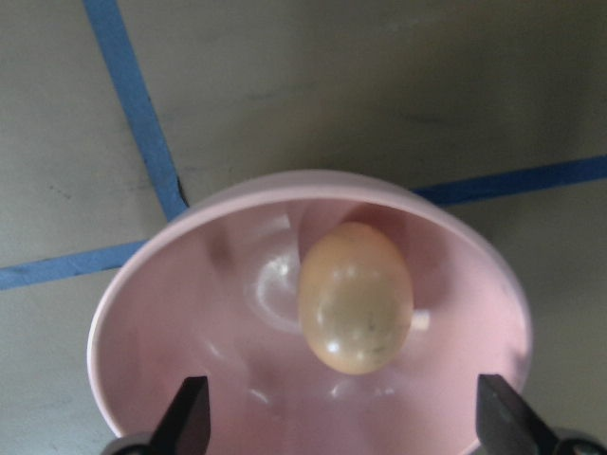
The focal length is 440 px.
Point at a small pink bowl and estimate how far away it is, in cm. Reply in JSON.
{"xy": [201, 303], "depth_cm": 16.7}
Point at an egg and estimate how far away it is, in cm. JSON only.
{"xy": [355, 289], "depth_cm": 14.9}
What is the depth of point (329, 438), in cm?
17.8
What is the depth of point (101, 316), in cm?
11.9
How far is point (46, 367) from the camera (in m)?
0.202
